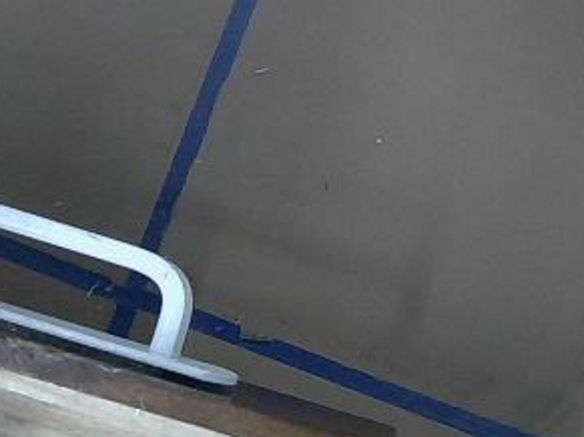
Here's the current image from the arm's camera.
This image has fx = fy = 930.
How far off is pixel [173, 221] from pixel [536, 285]?
a. 0.179 meters
b. 0.365 meters
a
For this image, determine the depth of pixel [516, 241].
a. 0.220 meters
b. 0.155 meters
c. 0.443 meters
d. 0.312 meters
c
Distance of pixel [189, 407] from the lens?
a. 0.711 meters
b. 0.439 meters
c. 0.272 meters
d. 1.149 meters
c
Estimate the camera's range to pixel [536, 285].
a. 0.928 meters
b. 1.953 meters
c. 0.441 meters
c
Let me check the distance from pixel [105, 149] to pixel [534, 303].
a. 0.221 meters
b. 0.111 meters
a
I want to know how far pixel [105, 149] is from the camera.
a. 0.243 meters
b. 0.474 meters
b
What is the distance between the camera and pixel [534, 303]?
a. 0.440 meters
b. 0.779 meters
c. 1.379 meters
a
